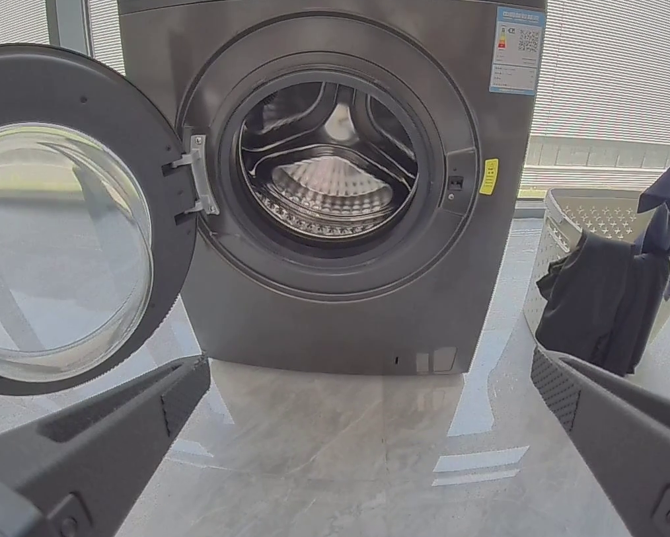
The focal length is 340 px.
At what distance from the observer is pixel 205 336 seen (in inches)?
29.06

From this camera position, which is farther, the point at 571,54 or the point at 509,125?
the point at 571,54

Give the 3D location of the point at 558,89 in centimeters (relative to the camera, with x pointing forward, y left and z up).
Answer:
(100.5, -84.3, 63.7)

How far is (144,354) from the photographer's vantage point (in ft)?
2.664

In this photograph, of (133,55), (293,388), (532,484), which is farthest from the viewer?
(293,388)

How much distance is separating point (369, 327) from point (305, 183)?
366 mm

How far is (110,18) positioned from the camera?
966mm

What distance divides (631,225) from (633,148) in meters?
0.762

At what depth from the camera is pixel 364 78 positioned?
38.8cm

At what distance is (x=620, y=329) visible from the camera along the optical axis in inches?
22.28

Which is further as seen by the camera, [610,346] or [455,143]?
[610,346]

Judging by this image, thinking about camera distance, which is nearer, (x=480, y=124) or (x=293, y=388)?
(x=480, y=124)

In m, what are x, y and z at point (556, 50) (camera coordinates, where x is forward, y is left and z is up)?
(0.914, -0.803, 0.752)

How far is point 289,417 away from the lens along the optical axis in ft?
2.296

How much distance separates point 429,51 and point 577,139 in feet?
3.896

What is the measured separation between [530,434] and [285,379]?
52.5 centimetres

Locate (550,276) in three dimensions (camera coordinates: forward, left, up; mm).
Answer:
(643, -443, -35)

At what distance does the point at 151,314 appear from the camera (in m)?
0.509

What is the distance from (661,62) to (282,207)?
1.602 meters

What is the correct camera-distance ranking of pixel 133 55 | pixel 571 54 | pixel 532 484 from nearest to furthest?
pixel 133 55, pixel 532 484, pixel 571 54

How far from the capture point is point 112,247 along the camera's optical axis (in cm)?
39.7

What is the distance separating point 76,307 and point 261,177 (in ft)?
1.666

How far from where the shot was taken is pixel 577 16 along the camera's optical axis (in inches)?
32.30
